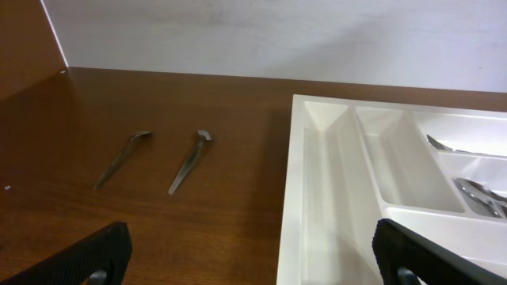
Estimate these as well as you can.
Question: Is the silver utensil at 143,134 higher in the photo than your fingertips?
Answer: yes

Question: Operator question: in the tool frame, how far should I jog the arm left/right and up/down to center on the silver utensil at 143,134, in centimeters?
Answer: left by 18 cm, down by 10 cm

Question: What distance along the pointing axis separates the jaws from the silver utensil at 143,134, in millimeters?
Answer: 310 mm

